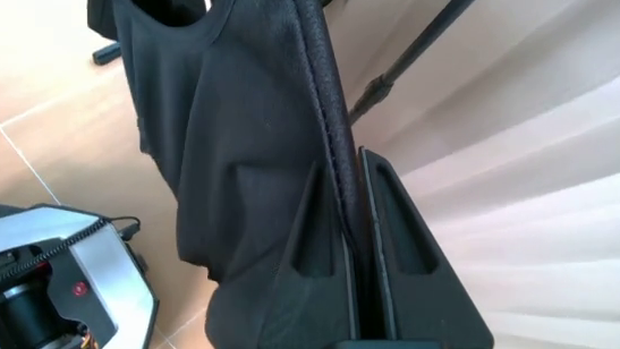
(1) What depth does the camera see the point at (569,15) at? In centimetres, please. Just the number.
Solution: 55.9
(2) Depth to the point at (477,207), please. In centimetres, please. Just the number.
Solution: 94.3
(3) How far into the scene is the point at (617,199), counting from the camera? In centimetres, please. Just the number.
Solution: 65.6
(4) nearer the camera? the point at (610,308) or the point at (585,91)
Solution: point at (585,91)
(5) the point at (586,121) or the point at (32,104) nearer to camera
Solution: point at (586,121)
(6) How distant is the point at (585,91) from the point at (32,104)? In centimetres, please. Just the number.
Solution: 144.2
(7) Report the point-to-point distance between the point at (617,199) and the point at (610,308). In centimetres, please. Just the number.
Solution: 32.4
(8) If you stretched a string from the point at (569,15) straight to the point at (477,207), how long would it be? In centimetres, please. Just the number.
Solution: 51.5
